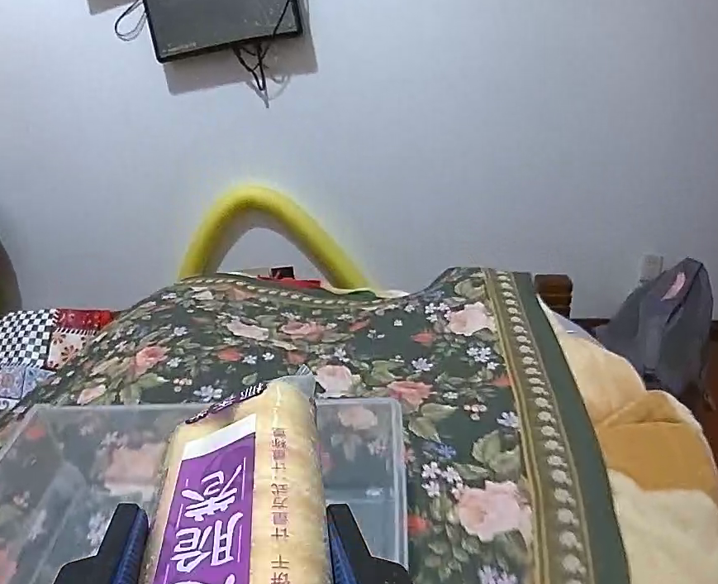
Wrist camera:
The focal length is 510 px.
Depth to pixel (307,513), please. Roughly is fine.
approx. 10 centimetres
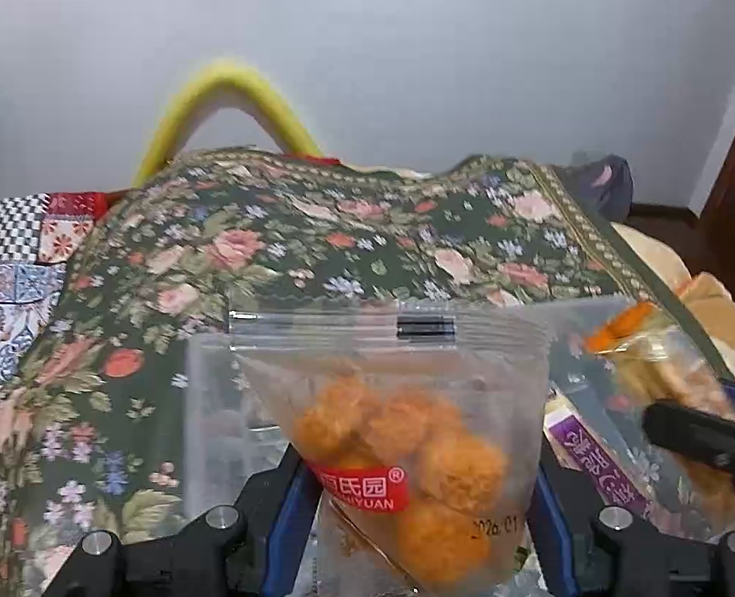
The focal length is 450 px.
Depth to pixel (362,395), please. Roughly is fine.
approx. 8 centimetres
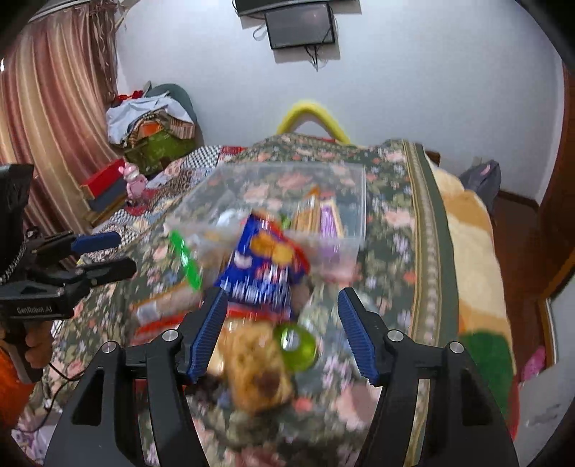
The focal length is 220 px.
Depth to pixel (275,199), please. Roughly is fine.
approx. 40 centimetres
